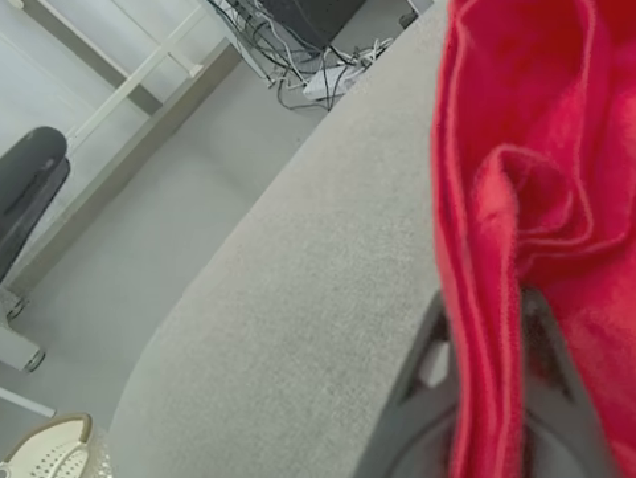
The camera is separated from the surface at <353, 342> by 10.6in.
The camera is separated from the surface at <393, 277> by 10.9in.
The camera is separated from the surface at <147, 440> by 14.1in.
